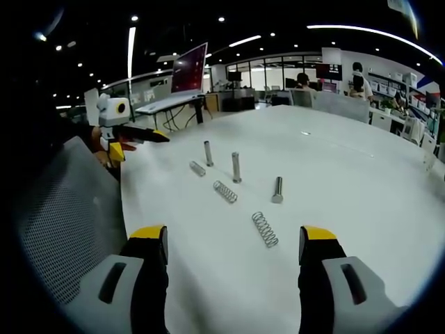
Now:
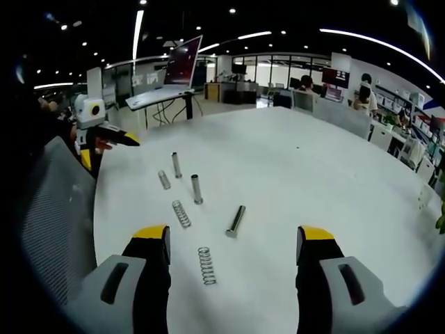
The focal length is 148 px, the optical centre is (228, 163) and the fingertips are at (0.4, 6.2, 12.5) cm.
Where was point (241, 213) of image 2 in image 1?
[280, 182]
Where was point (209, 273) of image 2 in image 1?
[268, 235]
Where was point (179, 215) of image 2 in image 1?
[223, 193]
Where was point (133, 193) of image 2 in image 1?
[166, 184]
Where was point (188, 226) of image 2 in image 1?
[234, 201]
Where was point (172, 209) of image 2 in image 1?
[212, 191]
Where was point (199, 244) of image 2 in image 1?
[251, 212]
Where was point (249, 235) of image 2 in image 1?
[293, 198]
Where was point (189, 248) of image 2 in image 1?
[241, 218]
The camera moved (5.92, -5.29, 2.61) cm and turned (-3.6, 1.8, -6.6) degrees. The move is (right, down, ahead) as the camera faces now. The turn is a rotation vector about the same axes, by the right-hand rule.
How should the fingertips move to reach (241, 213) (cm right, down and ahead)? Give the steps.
Match in image 1: (280, 182)
Lens distortion: small
Without the rotation = (280, 182) rotated by (3.6, -1.8, 6.6) degrees = (273, 178)
Shift in y = 178 - 213 = -35 px
Pixels from centre = 178 - 163 = 15 px
Depth = (focal length * move down - pixels from centre * move ahead) / shift = (148 * (-5.29) - 15 * 2.61) / (-35) = (-782.92 - 39.15) / (-35) = -822.07 / (-35) = 23.5 cm
Right of the camera ≈ 2.2 cm
Down from the camera ≈ 8.2 cm
Offset = (right, down, depth) - fingertips = (2.2, 8.2, 23.5) - (0.4, 6.2, 12.5) = (1.8, 2.0, 11.0) cm
Would the fingertips close on that exact spot? no
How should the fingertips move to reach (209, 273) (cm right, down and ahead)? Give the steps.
Match in image 1: (268, 235)
Lens distortion: too large to triangulate
Depth ≈ 14.9 cm
Right of the camera ≈ -2.4 cm
Down from the camera ≈ 13.9 cm
Offset = (right, down, depth) - fingertips = (-2.4, 13.9, 14.9) - (0.4, 6.2, 12.5) = (-2.8, 7.7, 2.4) cm
Would the fingertips close on that exact spot? no
